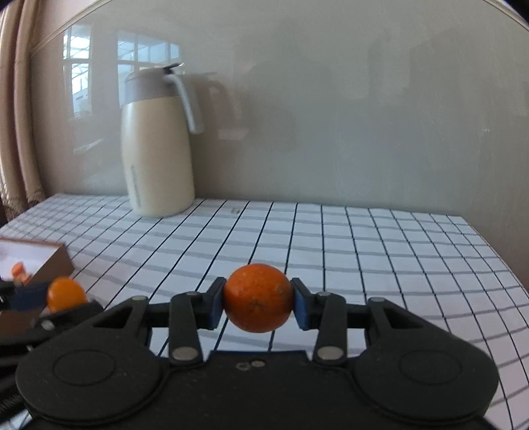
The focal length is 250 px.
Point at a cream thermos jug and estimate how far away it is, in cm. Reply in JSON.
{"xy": [160, 109], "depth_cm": 35.8}
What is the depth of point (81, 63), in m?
0.421
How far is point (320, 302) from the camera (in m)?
0.100
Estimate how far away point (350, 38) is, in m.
0.326
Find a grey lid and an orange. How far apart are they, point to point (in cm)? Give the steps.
Grey lid: at (145, 84), depth ≈ 33.2 cm
Orange: at (258, 293), depth ≈ 11.8 cm
Offset in the image plane ≈ 33.1 cm
Depth offset = 33.2 - 11.8 = 21.4 cm
Distance = √(offset in the image plane² + depth offset²) = √(33.1² + 21.4²) = 39.4 cm
